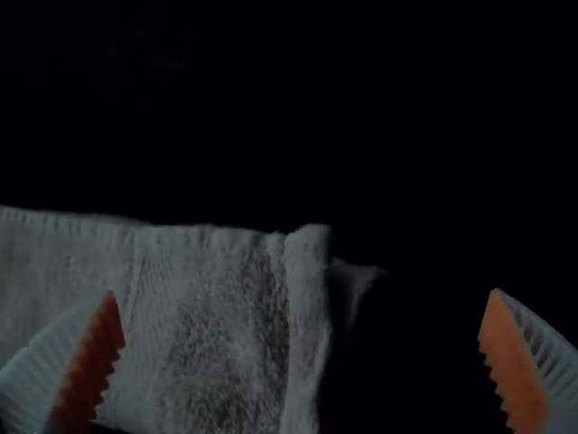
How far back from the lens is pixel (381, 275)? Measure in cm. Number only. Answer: 17.7
